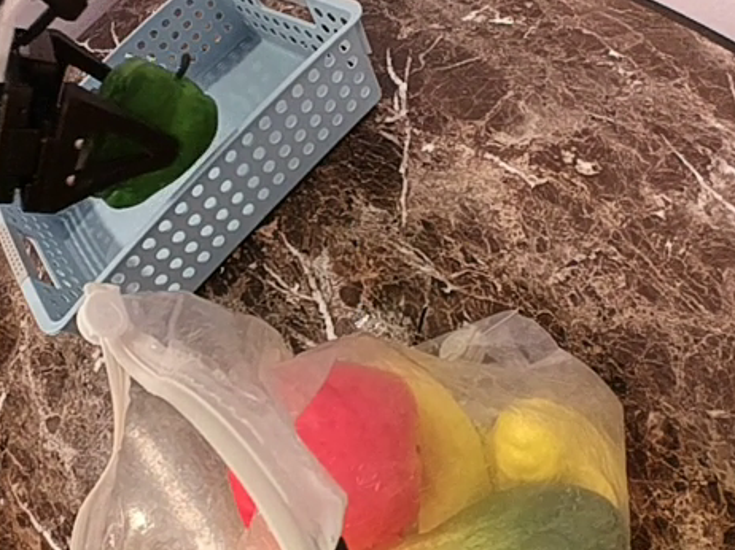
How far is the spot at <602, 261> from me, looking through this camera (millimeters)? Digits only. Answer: 302
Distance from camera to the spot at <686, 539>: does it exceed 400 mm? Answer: No.
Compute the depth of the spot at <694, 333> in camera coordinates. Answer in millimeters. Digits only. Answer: 268
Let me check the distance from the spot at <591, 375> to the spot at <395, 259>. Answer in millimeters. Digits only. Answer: 140
